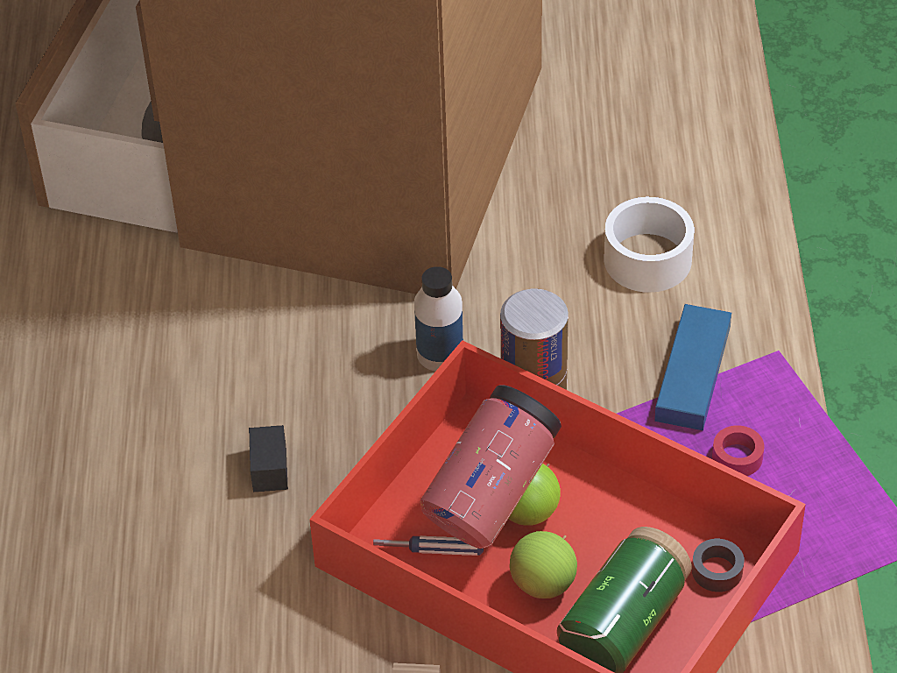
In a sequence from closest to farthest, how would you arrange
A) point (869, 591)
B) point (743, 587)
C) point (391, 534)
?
point (743, 587) < point (391, 534) < point (869, 591)

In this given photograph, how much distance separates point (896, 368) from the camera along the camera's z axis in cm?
324.7

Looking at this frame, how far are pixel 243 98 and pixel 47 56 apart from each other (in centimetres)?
28.2

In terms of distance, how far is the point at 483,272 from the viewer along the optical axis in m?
2.48

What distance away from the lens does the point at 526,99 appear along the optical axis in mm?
2641

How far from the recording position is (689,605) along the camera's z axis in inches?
86.31

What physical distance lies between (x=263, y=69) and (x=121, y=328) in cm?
34.0

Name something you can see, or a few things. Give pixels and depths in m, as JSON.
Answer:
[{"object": "can", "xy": [536, 334], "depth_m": 2.263}, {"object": "bottle", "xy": [437, 318], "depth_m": 2.334}]

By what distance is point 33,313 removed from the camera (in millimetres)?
2461

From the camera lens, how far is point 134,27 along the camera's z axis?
2.67m

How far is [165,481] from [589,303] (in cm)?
48.2

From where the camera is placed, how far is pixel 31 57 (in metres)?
2.73

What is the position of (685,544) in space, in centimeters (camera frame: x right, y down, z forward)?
(22.6, 19.8, 223.8)

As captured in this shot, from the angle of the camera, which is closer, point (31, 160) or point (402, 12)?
point (402, 12)

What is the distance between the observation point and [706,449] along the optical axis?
2317 mm

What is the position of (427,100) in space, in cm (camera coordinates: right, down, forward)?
(-2.1, -22.6, 224.8)

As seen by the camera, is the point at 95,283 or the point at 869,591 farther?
the point at 869,591

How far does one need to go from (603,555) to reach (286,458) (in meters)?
0.33
